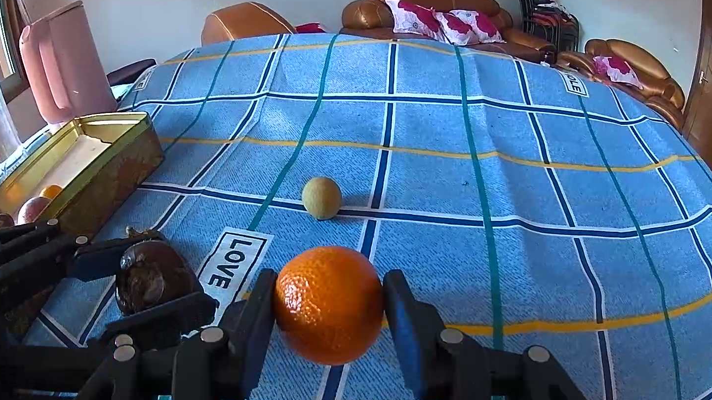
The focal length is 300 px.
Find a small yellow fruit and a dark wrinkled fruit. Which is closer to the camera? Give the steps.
Small yellow fruit: pixel (321, 194), depth: about 19.2 cm
Dark wrinkled fruit: pixel (153, 274), depth: about 11.5 cm
Compare the depths: 11.5 < 19.2
Closer: dark wrinkled fruit
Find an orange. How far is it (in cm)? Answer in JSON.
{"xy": [329, 292], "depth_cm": 9.5}
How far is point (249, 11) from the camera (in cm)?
117.7
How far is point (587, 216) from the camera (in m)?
0.17
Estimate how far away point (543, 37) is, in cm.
248.8
